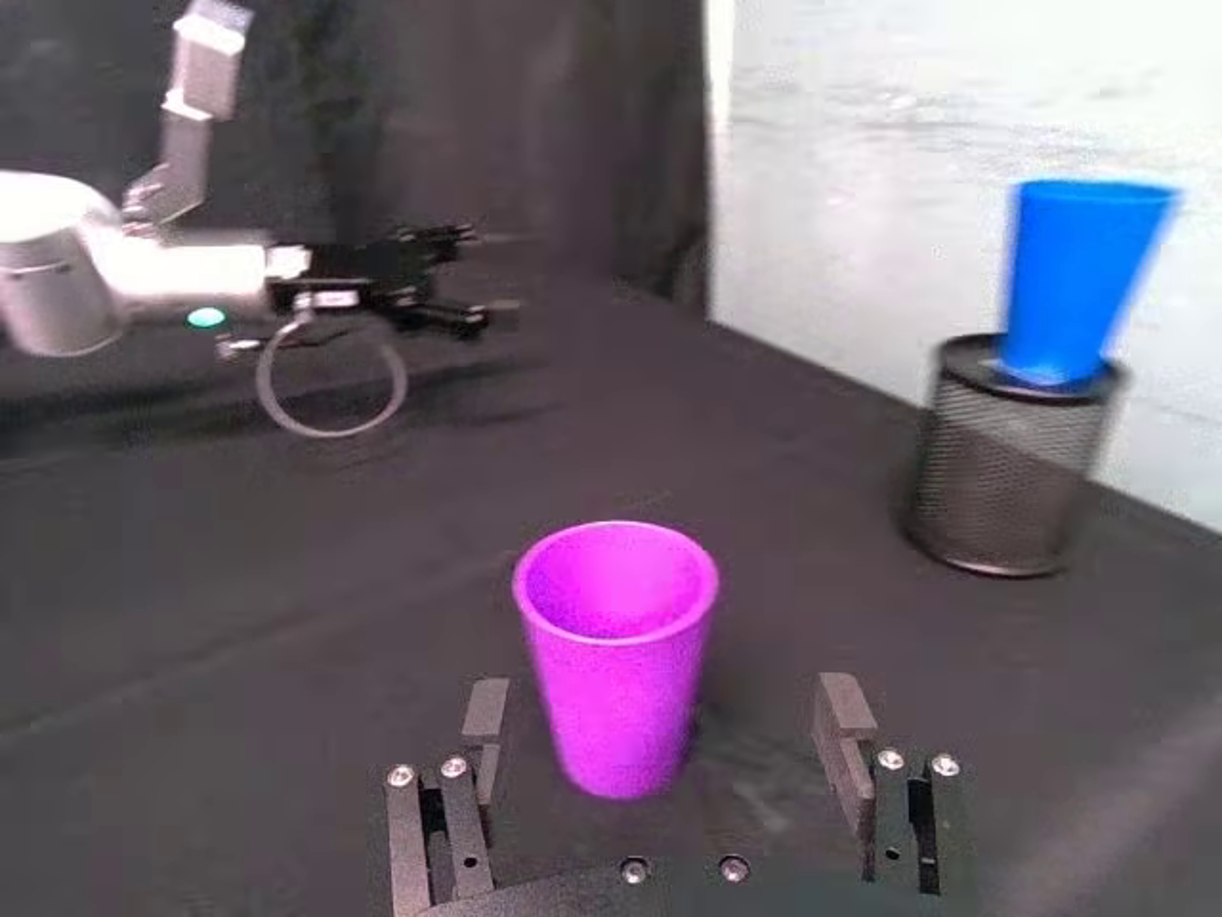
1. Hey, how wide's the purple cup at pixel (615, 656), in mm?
Approx. 56 mm.
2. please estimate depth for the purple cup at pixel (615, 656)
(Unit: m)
Approx. 0.212 m.
